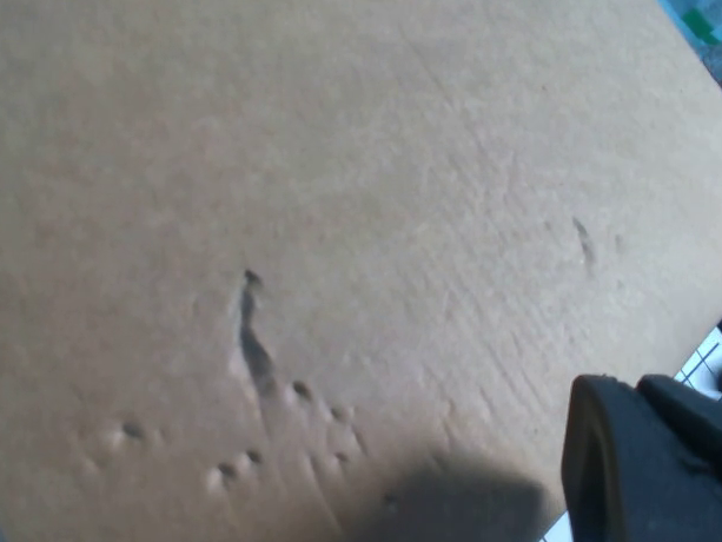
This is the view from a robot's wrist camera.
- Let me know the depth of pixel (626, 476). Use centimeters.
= 8.5
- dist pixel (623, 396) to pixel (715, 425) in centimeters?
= 1.3
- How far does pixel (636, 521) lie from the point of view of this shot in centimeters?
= 7.6
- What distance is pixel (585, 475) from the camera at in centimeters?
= 10.6
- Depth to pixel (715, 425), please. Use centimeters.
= 9.6
